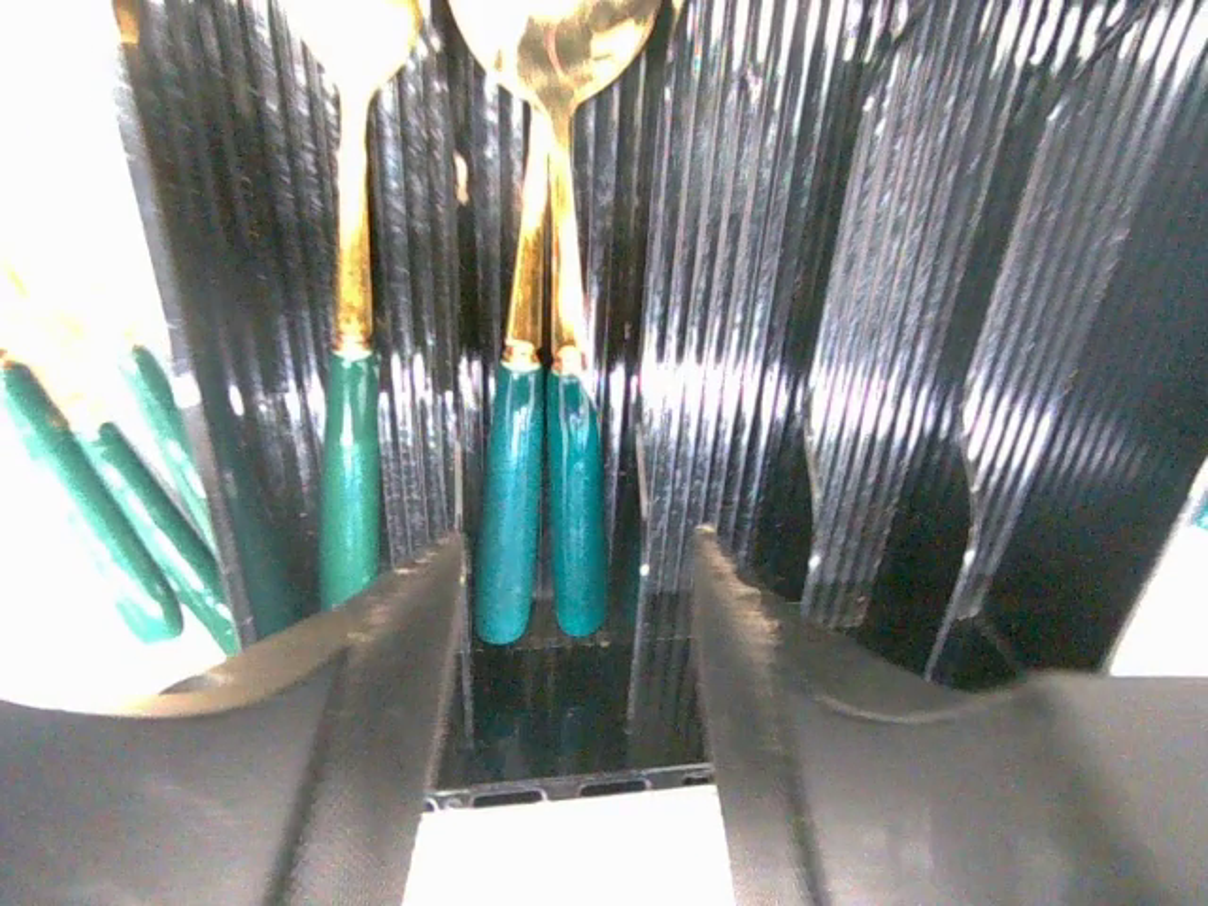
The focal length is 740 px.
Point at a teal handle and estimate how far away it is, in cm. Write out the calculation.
Position in the image: (504, 567)
Opposite edges: (484, 503), (539, 507)
Apparent size = √((539 − 484)² + (507 − 503)²) = 55 px
Physical size ≈ 1.3 cm
Depth = focal length × physical size / apparent size = 740 × 1.3 / 55 = 17.5 cm
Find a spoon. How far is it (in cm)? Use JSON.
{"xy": [363, 38], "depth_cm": 13.7}
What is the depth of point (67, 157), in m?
0.15
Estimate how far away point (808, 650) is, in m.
0.09
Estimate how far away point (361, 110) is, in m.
0.14
